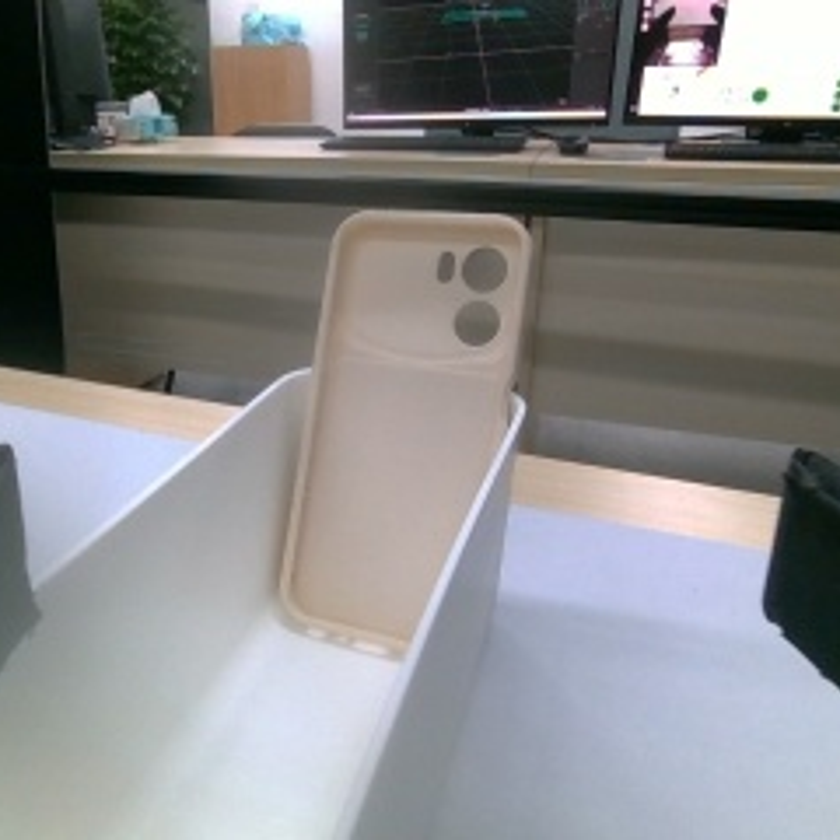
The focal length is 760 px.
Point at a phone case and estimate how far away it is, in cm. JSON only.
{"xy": [425, 278], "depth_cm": 30.4}
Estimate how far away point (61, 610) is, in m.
0.19
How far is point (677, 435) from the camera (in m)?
1.53
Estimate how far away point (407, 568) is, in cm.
30.0
